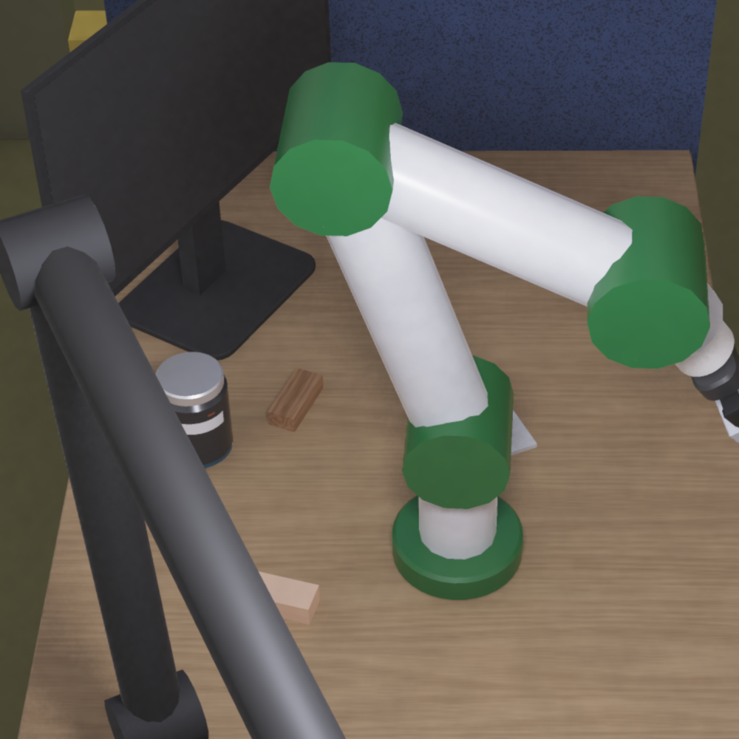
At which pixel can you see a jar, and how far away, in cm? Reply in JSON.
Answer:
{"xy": [199, 403], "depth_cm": 200.0}

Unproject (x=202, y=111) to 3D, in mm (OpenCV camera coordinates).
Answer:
(-189, -293, 2106)

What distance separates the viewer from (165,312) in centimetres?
225.0

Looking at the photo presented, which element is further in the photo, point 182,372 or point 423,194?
point 182,372

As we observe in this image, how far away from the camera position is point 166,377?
2.015 m

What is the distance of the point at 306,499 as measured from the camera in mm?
2034

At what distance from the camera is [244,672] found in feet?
3.840

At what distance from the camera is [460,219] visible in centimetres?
159.5

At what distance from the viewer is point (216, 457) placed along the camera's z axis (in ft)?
6.765

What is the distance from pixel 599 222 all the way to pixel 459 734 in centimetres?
53.3

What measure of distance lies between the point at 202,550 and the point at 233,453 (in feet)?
2.854

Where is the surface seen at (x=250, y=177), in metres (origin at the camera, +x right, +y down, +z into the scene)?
(-0.158, -0.254, 2.457)

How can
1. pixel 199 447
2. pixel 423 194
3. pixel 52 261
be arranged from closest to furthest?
1. pixel 52 261
2. pixel 423 194
3. pixel 199 447

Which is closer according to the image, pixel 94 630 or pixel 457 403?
pixel 457 403

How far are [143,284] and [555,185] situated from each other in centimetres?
55.8

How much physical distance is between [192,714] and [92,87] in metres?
0.657

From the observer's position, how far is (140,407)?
1290 mm

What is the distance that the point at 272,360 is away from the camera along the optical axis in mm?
2199
